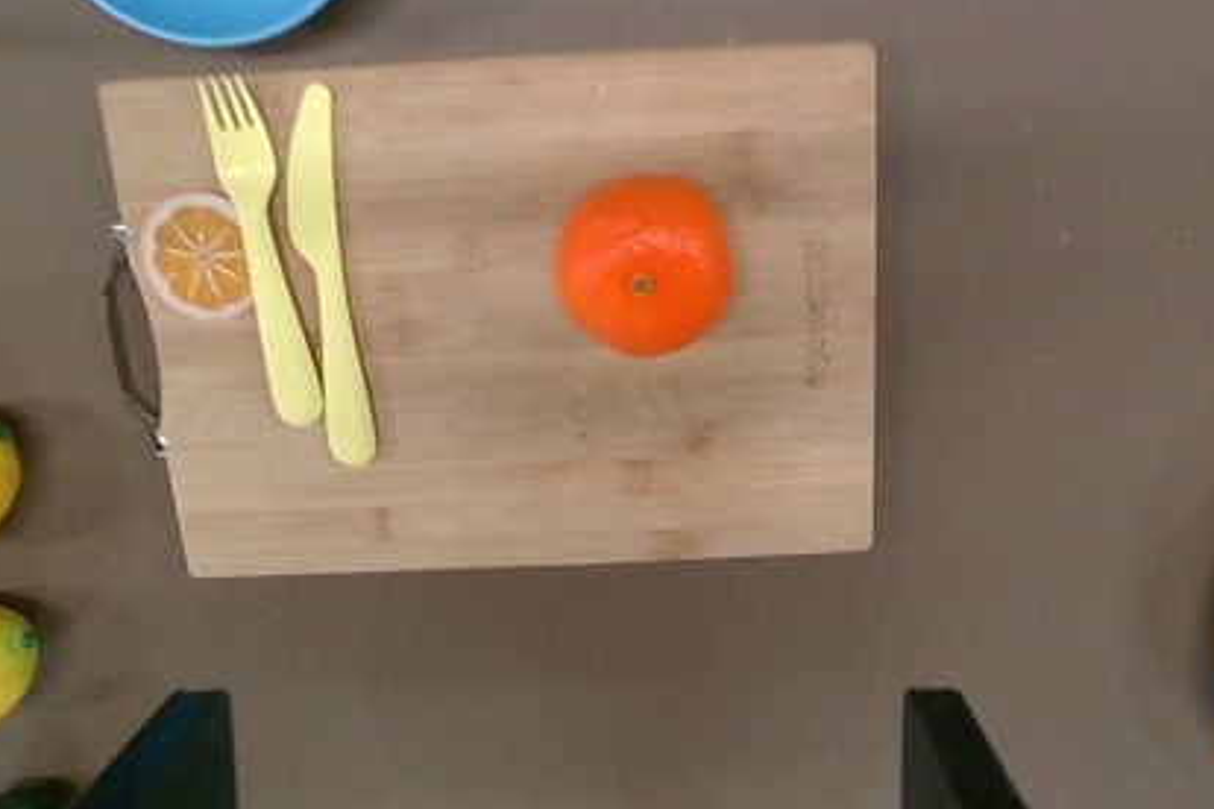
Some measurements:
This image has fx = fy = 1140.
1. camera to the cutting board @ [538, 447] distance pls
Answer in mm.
529 mm
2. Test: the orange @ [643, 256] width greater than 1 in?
Yep
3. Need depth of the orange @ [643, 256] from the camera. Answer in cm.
44.2 cm
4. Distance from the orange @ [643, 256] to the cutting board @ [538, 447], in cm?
13.2 cm
